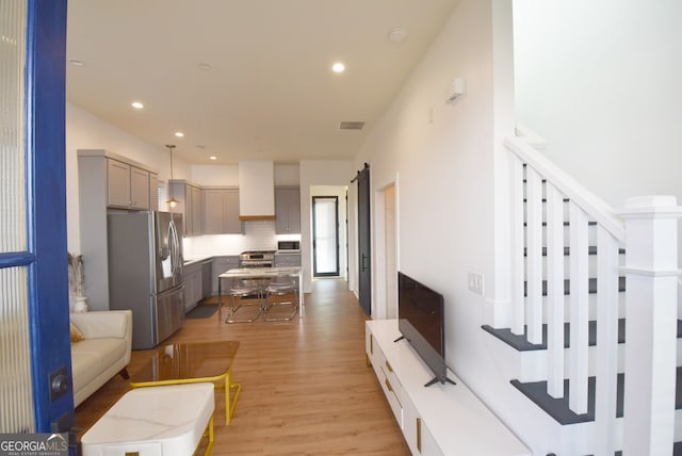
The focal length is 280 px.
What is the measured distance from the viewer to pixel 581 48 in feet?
7.97

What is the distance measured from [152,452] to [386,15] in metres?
3.09

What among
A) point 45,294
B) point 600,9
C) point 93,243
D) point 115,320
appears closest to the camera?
point 45,294

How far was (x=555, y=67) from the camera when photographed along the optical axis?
258cm

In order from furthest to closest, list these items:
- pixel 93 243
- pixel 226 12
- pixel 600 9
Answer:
pixel 93 243 → pixel 600 9 → pixel 226 12

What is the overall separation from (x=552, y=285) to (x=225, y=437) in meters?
2.39

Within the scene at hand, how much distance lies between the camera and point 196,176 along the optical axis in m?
6.72

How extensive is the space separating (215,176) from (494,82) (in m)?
6.56

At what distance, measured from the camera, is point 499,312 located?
61.8 inches

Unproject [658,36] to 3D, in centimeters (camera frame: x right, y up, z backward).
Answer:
(229, 138, -202)

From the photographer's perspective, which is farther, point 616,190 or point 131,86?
point 131,86

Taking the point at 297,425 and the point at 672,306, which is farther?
the point at 297,425

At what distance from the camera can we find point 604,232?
1000mm

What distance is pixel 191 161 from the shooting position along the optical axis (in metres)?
6.43

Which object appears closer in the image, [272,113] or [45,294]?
[45,294]

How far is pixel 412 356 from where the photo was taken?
2.31m

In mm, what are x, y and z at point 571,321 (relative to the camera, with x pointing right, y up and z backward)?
(948, -383, -1146)

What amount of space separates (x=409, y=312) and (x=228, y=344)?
188 cm

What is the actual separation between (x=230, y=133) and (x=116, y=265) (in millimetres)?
2509

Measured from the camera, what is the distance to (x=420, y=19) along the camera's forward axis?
208 cm

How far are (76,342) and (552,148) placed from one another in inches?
194

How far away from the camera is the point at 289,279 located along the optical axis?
237 inches

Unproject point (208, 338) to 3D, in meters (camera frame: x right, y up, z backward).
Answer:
(-1.89, -1.58, -3.98)
